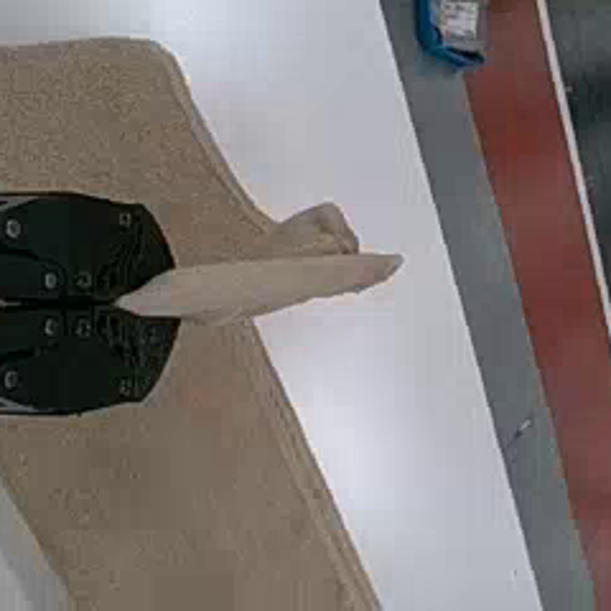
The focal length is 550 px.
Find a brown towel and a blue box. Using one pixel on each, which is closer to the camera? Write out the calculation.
Brown towel: at (182, 484), depth ≈ 33.3 cm
Blue box: at (444, 52), depth ≈ 192.1 cm
Compare the depths: 33.3 < 192.1
Closer: brown towel
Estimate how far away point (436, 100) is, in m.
2.06
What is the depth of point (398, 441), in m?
0.49
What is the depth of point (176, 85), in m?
0.34
